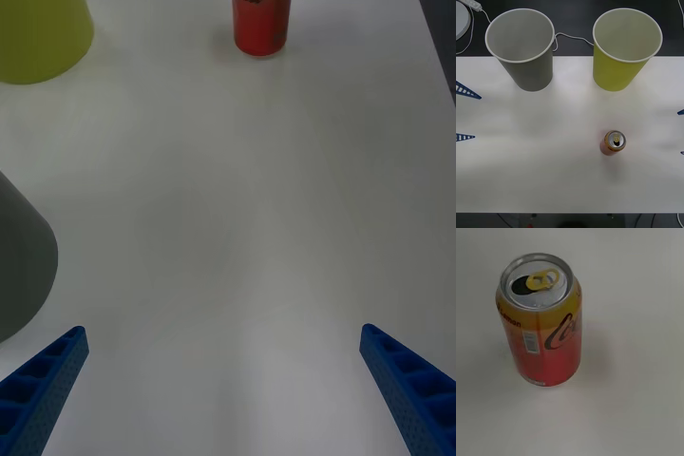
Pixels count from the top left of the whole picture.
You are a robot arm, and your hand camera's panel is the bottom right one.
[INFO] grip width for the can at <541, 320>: 0.063 meters
